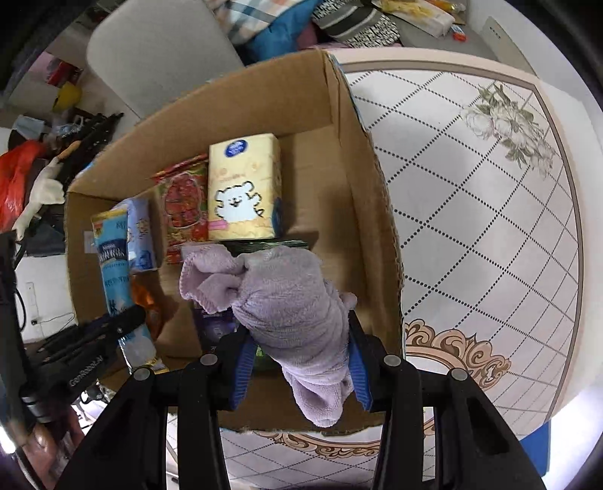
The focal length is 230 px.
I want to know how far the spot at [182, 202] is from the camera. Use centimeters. 22.1 cm
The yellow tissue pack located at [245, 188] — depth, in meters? 0.184 m
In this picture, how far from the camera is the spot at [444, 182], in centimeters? 20.2 cm
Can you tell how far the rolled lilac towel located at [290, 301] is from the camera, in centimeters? 9.3 cm
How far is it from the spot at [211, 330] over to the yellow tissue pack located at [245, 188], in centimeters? 15.9 cm
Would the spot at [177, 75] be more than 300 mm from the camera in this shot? yes
